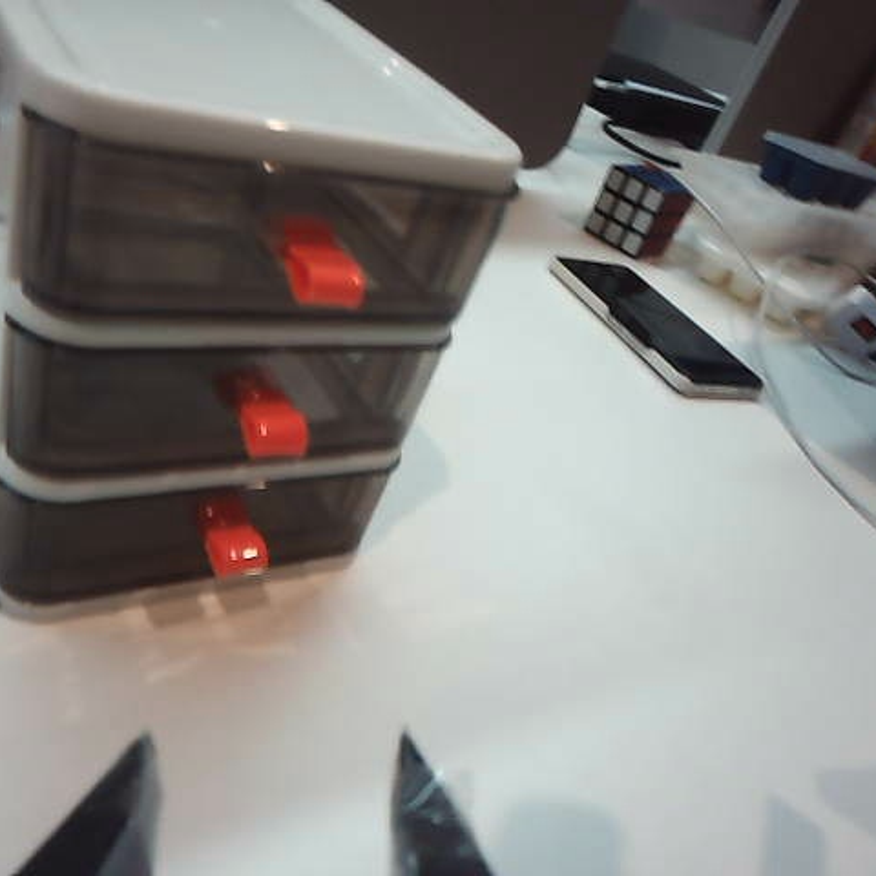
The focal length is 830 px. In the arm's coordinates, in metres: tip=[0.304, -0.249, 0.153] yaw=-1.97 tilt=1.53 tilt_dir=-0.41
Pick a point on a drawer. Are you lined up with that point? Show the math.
Drawer: pixel (61, 552)
Spot straight below the gripper: below the image
Offset right in the image ≈ -0.057 m
Offset up in the image ≈ 0.130 m
Image right, in the arm's axes = (cos(yaw), sin(yaw)) = (cos(-1.97), sin(-1.97)) = (-0.389, -0.921)
Image up, in the arm's axes = (-sin(yaw), cos(yaw)) = (0.921, -0.389)
Move = offset right * image right + offset up * image up = -0.057 * (-0.389, -0.921) + 0.130 * (0.921, -0.389) = (0.142, 0.002) m
New position = tip + move = (0.304, -0.249) + (0.142, 0.002) = (0.446, -0.247) m
Distance to move = sqrt(0.142^2 + 0.002^2) = 0.142 m
Lined up (within 0.02 m)? 0.142 >= 0.02, so no
